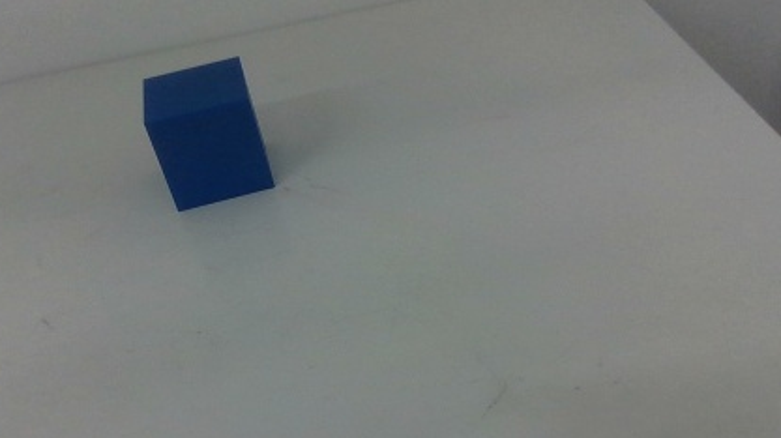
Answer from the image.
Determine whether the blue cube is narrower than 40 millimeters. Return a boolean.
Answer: false
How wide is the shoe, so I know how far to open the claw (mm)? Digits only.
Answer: shoe not visible
